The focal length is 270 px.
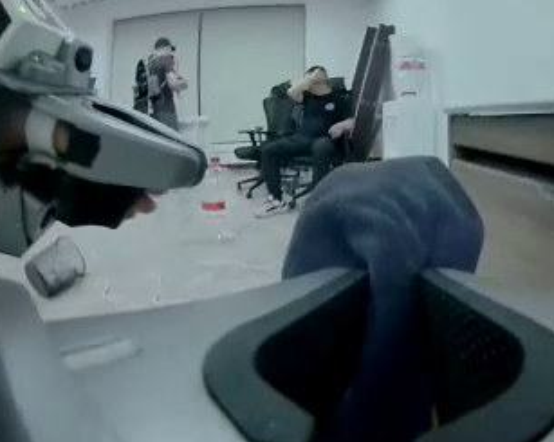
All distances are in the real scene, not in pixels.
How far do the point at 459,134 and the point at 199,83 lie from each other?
4.276 metres

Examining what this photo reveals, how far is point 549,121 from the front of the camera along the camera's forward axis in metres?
0.157

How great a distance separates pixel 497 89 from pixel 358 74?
183.0 centimetres

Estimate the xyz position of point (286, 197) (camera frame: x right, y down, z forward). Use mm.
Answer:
(70, -190, 2349)

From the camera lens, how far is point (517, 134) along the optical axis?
211mm

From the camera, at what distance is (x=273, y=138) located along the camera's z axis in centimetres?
229.3

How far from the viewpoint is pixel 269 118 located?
2946 mm

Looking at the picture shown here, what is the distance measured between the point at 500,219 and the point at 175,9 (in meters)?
4.858

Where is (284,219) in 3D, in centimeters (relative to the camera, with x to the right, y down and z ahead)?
(5.0, -1.2, 205.1)

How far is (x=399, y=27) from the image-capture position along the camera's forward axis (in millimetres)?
1893

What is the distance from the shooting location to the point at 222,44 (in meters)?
3.648

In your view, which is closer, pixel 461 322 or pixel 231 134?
pixel 461 322

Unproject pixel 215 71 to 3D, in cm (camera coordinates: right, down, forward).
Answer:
(-103.4, -207.1, 380.6)

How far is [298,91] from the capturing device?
6.860 feet

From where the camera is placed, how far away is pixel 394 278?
10.5 centimetres

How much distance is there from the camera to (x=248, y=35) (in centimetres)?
352.0

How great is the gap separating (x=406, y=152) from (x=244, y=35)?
328.0 centimetres

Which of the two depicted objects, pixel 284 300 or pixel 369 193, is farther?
pixel 369 193

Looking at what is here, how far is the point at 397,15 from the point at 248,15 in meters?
2.453

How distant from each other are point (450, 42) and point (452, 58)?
0.343 ft

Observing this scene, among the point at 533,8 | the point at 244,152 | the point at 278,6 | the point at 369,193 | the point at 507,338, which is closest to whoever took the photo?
the point at 507,338

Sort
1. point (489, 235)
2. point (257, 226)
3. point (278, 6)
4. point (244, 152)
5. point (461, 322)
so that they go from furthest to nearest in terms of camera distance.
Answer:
1. point (278, 6)
2. point (244, 152)
3. point (257, 226)
4. point (489, 235)
5. point (461, 322)

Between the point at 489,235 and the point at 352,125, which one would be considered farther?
the point at 352,125
